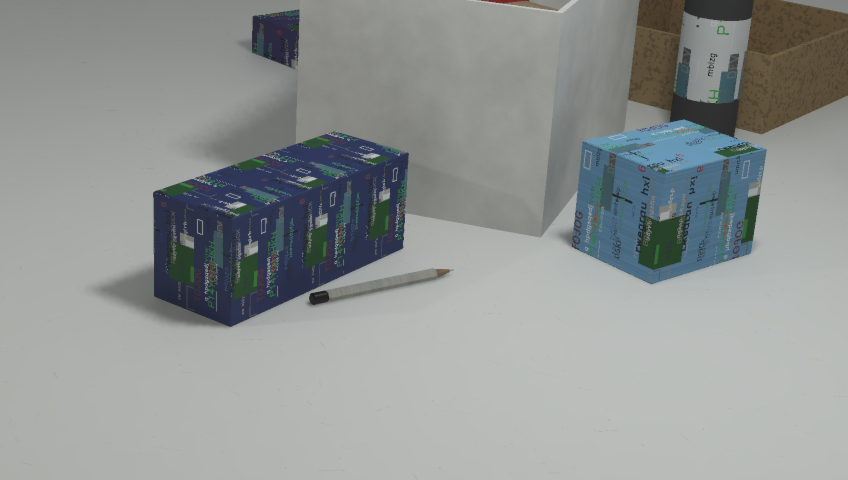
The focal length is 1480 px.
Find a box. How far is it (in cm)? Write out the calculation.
Position in the image: (277, 225)
Opposite edges: (259, 157), (304, 292)
Size in pixels = √((304 − 259)² + (292 − 157)²) = 142 px
True size ≈ 9.8 cm
Depth = focal length × true size ÷ size in pixels = 1480 × 9.8 ÷ 142 = 102.1 cm
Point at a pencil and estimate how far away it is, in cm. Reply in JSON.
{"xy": [376, 285], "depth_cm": 98.5}
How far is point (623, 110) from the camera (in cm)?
134.2
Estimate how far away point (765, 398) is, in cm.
87.9
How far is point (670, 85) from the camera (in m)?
1.425
